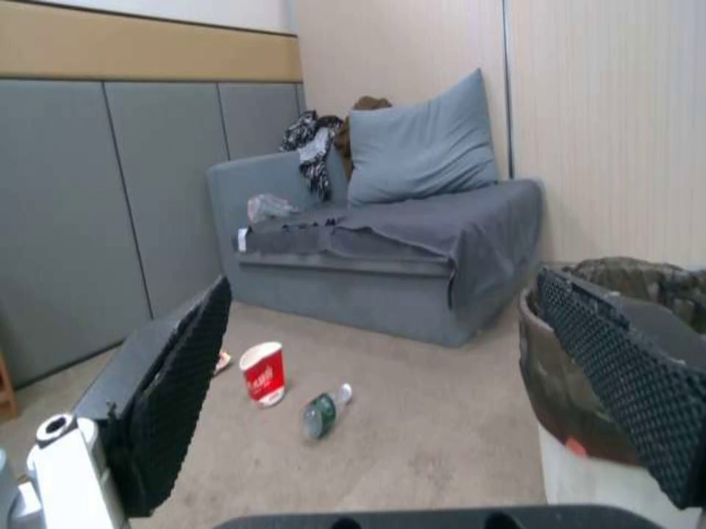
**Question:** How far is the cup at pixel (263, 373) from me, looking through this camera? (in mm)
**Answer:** 901 mm

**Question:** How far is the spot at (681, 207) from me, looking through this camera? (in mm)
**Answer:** 1240 mm

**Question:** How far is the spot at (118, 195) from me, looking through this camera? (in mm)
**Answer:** 1572 mm

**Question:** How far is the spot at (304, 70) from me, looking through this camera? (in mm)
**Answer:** 2163 mm

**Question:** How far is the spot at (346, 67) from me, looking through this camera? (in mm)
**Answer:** 1958 mm

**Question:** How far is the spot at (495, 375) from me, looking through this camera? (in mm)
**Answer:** 864 mm

